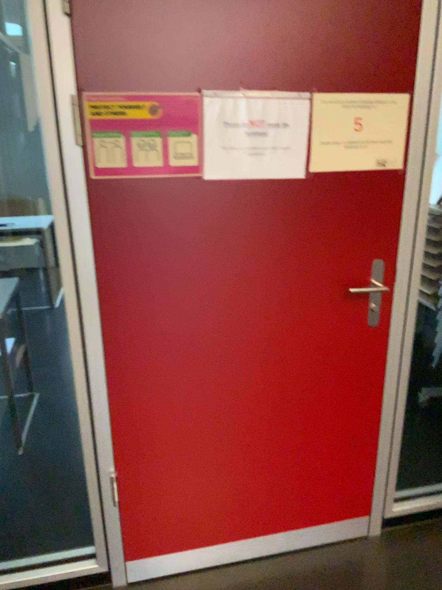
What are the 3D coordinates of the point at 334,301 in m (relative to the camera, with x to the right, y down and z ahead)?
(0.37, 0.04, 1.60)

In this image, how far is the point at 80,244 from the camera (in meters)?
1.37

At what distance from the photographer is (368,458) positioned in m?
1.84

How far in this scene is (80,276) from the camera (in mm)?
1396

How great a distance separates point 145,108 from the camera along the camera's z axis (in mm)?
1285

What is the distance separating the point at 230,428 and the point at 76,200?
885 mm

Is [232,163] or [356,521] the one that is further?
[356,521]

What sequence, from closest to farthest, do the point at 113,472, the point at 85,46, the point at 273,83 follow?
the point at 85,46, the point at 273,83, the point at 113,472

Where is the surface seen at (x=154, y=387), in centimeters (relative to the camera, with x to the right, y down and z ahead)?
(-21, 31, 155)

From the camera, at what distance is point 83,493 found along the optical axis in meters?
2.19

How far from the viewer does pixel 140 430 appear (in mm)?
1586

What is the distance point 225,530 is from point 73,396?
3.34 feet

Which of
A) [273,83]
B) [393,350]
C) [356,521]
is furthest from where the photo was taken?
[356,521]

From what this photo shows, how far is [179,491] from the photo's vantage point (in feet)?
5.55

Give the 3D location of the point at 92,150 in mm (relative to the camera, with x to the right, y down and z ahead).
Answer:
(-334, -362, 1292)

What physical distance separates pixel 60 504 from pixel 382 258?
1675mm

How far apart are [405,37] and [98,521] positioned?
1.77 meters

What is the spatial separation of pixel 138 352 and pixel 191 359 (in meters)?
0.17

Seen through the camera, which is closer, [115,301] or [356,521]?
[115,301]

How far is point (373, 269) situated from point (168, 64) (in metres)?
0.87

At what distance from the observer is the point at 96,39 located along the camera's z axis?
1215 mm

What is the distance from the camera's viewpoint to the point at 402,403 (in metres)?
1.85

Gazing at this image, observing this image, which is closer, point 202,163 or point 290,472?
point 202,163
